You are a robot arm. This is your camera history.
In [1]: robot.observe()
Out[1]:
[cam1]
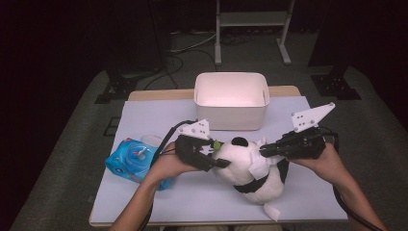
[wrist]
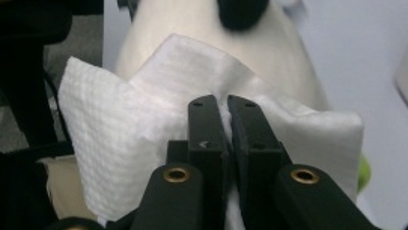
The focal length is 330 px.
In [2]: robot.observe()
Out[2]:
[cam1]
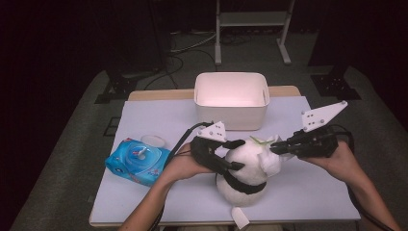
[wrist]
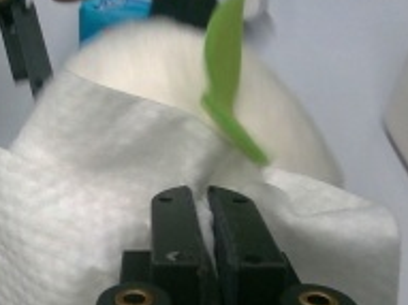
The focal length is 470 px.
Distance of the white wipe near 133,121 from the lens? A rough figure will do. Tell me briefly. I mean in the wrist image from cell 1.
Approximately 0.11 m.
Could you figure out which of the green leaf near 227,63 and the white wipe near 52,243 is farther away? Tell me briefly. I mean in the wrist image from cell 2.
I think the green leaf.
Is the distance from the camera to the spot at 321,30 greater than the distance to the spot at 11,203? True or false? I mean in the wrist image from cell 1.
True.
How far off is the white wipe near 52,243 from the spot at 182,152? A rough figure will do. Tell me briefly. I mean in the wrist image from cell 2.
It comes to 0.04 m.
